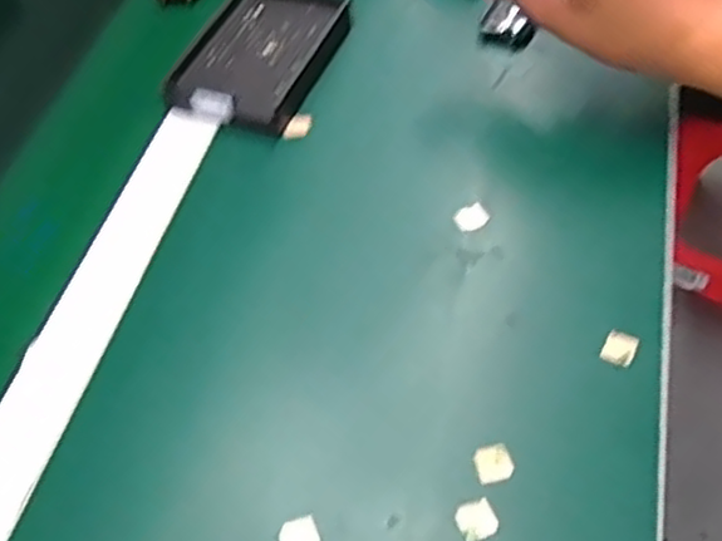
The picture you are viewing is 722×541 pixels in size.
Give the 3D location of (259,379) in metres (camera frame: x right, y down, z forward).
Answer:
(-0.068, 0.073, 0.528)

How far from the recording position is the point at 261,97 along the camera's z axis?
557 mm

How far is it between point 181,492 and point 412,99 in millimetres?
320

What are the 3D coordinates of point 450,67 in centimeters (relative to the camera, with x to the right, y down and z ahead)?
(6.4, -14.7, 60.2)

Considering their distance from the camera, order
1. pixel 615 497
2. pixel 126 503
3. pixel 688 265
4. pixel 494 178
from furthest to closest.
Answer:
pixel 688 265 → pixel 494 178 → pixel 615 497 → pixel 126 503

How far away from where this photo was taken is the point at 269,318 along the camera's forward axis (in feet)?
1.783

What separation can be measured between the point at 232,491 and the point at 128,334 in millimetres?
117

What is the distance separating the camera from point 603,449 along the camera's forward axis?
0.538 m

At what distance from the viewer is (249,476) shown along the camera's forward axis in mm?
496

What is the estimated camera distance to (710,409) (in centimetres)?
131.3

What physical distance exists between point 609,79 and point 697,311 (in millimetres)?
838

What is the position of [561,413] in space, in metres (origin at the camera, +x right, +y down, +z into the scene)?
(0.139, 0.100, 0.554)

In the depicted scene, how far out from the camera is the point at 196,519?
0.462 meters

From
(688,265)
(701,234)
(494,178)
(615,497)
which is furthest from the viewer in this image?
(701,234)

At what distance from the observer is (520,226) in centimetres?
57.8

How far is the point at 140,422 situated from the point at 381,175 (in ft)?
0.784

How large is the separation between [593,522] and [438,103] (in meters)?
0.308

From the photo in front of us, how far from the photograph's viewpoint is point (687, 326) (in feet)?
4.223

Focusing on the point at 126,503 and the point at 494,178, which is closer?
the point at 126,503

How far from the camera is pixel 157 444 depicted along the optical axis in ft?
1.553

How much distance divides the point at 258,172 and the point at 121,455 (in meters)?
0.210

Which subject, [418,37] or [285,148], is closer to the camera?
[285,148]
